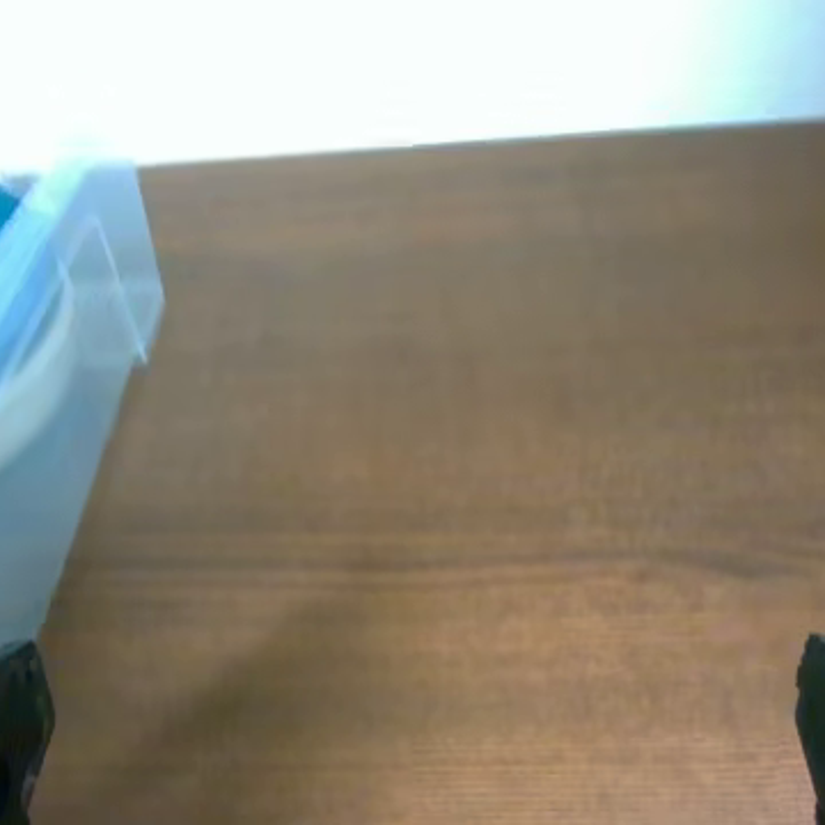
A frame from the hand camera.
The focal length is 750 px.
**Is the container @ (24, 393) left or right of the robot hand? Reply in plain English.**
Left!

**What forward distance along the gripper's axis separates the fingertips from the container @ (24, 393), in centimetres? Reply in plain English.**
About 19.0 centimetres, forward only.

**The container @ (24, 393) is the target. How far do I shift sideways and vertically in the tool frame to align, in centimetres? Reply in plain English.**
Shift 14.9 centimetres left and 4.1 centimetres down.

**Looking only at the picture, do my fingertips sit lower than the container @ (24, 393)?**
Yes.

